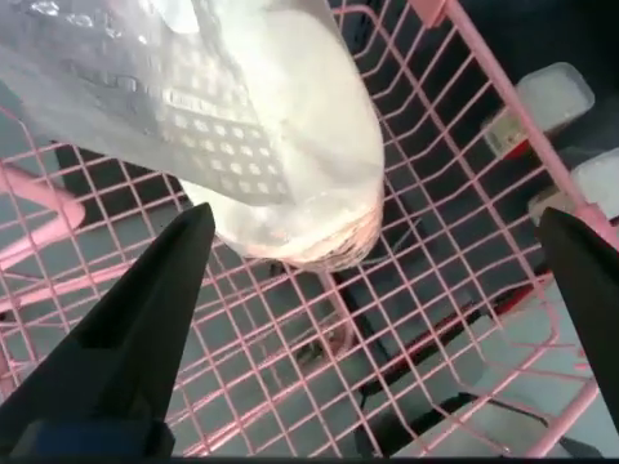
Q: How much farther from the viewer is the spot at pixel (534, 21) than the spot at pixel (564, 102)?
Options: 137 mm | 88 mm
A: 137 mm
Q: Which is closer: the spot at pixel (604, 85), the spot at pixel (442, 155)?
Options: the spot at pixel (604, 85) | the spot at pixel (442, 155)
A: the spot at pixel (442, 155)
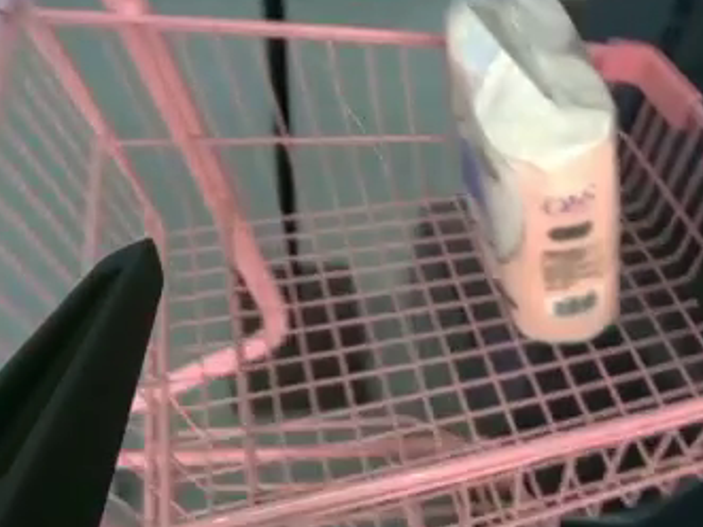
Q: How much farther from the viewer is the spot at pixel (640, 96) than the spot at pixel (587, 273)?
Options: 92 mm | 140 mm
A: 140 mm
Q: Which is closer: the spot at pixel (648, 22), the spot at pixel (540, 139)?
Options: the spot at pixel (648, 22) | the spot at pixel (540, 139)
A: the spot at pixel (540, 139)
